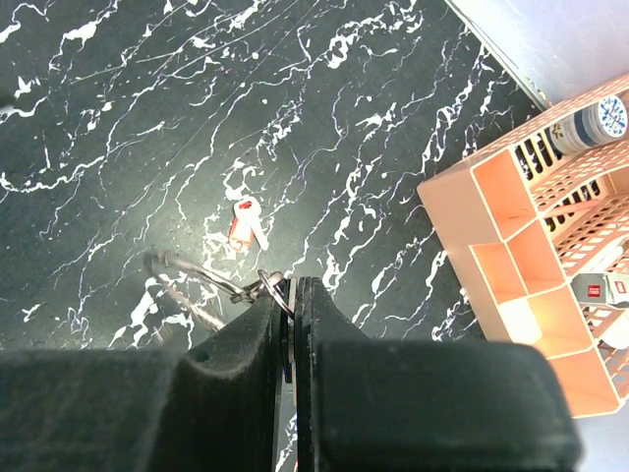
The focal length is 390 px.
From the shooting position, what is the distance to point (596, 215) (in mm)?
545

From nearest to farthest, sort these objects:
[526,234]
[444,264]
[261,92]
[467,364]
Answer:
1. [467,364]
2. [261,92]
3. [526,234]
4. [444,264]

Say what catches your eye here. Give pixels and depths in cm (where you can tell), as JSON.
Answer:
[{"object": "thin wire keyring", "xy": [267, 284]}, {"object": "flat silvery key", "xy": [291, 294], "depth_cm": 11.9}]

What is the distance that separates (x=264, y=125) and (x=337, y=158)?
0.281 feet

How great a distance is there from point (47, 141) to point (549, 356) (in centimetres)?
55.3

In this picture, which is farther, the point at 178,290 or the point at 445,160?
the point at 445,160

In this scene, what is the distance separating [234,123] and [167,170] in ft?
0.265

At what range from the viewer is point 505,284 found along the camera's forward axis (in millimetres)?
441

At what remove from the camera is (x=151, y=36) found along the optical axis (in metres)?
0.359

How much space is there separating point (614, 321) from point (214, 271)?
452 millimetres

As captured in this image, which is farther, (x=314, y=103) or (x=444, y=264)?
(x=444, y=264)

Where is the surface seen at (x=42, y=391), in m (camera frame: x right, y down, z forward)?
(-0.025, 0.014, 0.034)

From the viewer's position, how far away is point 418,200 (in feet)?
1.505

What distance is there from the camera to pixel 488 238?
0.398m

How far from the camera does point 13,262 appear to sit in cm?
30.5

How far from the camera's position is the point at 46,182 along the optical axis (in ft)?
1.043

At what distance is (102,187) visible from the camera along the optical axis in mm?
333

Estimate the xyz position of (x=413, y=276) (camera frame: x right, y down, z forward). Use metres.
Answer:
(0.113, 0.043, 0.447)
